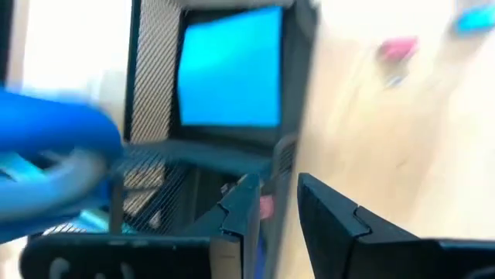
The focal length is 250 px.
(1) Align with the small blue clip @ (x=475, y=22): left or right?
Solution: Right
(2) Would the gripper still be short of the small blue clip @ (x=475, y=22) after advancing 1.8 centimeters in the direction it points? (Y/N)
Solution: Y
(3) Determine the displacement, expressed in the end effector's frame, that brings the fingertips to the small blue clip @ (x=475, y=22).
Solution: Right 10.4 centimeters, up 7.0 centimeters and forward 4.3 centimeters
